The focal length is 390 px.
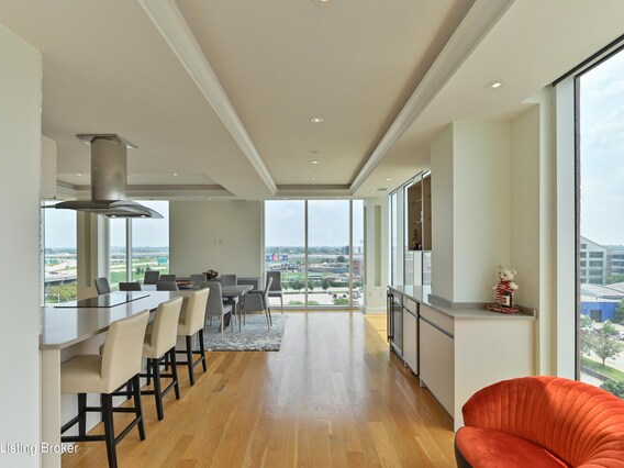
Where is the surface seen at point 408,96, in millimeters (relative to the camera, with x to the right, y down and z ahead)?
(824, -1183, 3358)

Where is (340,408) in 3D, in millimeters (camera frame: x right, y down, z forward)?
(248, 1550, 3474)

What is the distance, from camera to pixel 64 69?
7.81ft

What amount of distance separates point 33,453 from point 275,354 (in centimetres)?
337

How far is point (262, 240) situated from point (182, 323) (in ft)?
16.7

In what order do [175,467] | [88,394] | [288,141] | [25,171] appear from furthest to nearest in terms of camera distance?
[288,141], [88,394], [175,467], [25,171]

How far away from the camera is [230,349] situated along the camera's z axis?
545cm

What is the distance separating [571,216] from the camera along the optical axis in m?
2.88

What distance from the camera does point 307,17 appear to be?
2178mm

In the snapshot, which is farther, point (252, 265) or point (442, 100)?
point (252, 265)

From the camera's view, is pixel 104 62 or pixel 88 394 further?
pixel 88 394

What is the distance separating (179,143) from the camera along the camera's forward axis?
4.04 m

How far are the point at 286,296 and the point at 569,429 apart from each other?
770cm

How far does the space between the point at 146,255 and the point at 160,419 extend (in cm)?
679

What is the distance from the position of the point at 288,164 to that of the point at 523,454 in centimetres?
492

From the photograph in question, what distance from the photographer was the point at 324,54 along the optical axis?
103 inches

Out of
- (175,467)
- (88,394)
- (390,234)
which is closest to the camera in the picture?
(175,467)

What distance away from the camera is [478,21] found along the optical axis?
6.69 feet

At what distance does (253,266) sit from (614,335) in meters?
7.41

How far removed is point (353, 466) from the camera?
2556mm

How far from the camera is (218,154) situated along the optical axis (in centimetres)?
448

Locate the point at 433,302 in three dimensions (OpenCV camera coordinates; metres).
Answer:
(1.17, 0.67, 3.79)

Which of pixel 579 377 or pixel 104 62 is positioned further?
pixel 579 377
